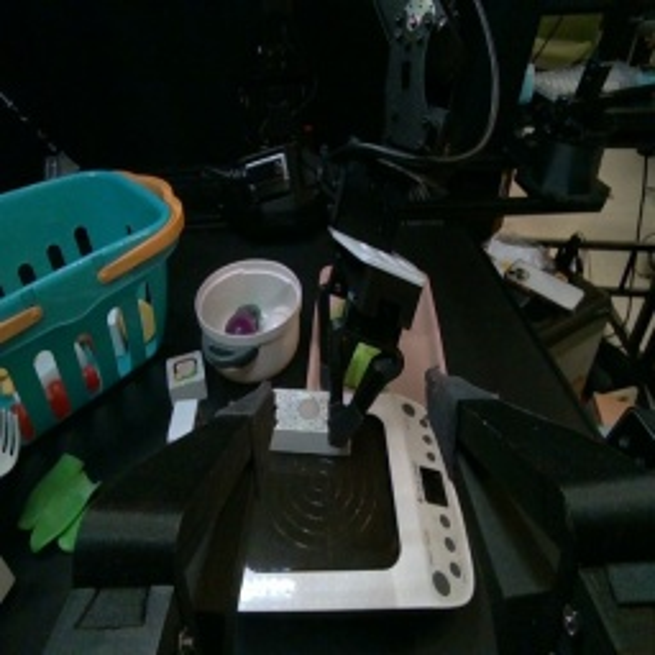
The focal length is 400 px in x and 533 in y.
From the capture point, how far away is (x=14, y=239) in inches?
16.46

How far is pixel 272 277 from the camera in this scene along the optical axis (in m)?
0.454

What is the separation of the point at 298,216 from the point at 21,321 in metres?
0.374

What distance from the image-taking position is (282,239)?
603mm

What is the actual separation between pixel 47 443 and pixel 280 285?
25.0cm

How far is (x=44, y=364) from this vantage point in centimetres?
35.1

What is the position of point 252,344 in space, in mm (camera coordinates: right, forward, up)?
(-73, 382, -10)

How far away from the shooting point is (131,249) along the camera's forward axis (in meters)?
0.356

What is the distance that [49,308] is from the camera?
312 millimetres

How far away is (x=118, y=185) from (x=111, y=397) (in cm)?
18.3

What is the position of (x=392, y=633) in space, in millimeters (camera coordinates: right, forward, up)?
(42, 262, -150)

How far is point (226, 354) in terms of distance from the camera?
0.384 meters

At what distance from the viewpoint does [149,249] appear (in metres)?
0.365

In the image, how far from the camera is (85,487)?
33.3cm

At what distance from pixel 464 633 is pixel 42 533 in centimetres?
31.5

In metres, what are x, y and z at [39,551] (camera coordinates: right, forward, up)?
(-0.219, 0.300, -0.125)
